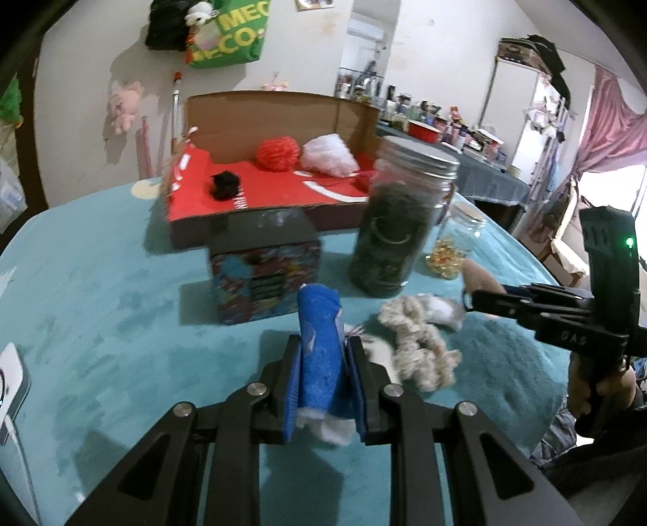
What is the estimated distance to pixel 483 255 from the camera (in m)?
0.310

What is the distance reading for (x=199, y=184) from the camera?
0.276 metres

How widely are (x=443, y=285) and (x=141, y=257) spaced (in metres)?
0.311

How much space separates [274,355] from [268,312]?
32 millimetres

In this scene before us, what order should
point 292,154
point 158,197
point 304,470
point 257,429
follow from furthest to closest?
point 292,154
point 158,197
point 304,470
point 257,429

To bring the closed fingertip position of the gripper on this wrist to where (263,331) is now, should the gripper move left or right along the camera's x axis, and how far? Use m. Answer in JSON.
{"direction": "left", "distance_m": 0.042}

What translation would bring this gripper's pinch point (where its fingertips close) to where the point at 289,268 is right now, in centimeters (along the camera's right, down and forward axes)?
(-2.1, -4.3, 2.0)

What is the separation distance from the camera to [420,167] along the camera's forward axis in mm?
135

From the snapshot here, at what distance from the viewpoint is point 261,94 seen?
1.076 ft

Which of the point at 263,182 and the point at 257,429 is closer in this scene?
the point at 257,429

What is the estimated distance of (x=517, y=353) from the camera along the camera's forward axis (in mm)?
184

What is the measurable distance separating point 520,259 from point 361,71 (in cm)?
441.9

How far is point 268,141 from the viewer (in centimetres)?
37.2

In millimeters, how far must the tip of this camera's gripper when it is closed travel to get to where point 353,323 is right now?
61

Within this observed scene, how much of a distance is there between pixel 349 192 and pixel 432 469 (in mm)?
368

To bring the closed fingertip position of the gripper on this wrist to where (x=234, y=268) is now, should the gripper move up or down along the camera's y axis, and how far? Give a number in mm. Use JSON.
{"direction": "up", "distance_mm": 42}

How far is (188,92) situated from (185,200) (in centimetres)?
108.7

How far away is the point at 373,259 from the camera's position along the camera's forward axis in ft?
0.630

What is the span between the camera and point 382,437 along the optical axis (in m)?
0.065

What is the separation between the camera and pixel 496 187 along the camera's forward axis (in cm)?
104.6

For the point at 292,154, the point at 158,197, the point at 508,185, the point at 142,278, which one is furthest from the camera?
the point at 508,185

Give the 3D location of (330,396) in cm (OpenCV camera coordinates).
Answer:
(0.3, 4.8, 9.6)

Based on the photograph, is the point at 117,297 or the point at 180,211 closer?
the point at 117,297

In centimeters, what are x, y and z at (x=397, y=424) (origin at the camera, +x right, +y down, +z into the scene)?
(2.3, 4.4, 6.5)

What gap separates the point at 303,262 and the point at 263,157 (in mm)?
309

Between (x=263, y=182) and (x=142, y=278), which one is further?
(x=263, y=182)

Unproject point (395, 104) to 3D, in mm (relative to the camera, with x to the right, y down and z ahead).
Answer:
(384, -947, 1046)
